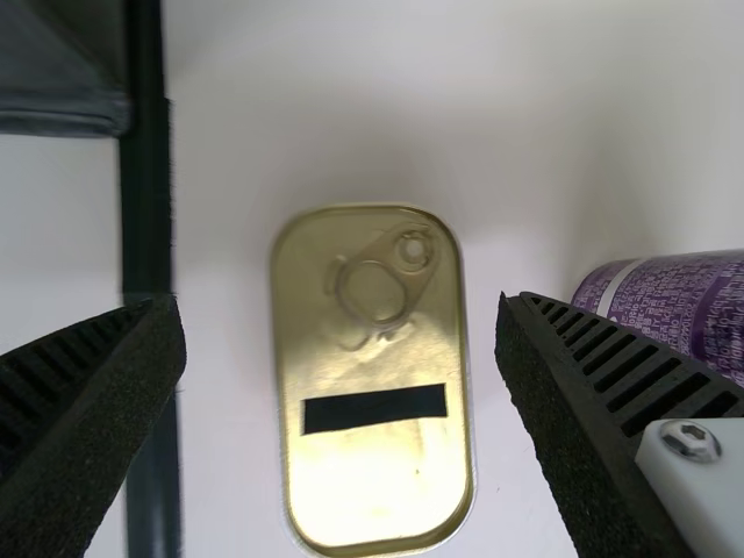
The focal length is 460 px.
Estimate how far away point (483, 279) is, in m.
0.18
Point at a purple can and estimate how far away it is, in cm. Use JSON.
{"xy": [682, 301], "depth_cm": 13.2}
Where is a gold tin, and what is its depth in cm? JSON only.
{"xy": [367, 276], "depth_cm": 17.6}
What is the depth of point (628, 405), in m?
0.07
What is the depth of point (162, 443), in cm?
16.6
